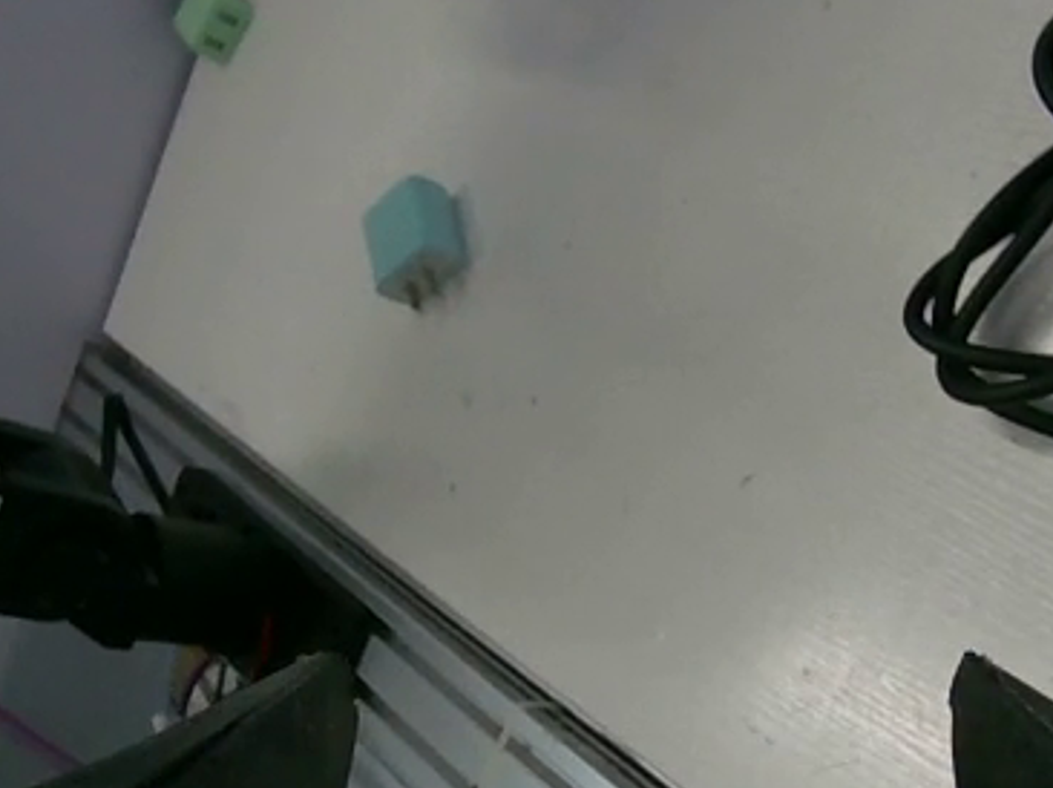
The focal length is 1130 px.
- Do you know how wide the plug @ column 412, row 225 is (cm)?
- Around 4.5 cm, I'd say.
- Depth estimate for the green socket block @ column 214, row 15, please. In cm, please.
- Around 68.7 cm.
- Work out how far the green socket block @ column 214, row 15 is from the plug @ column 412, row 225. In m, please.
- Straight line: 0.299 m.
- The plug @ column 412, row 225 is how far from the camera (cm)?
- About 51.4 cm from the camera.
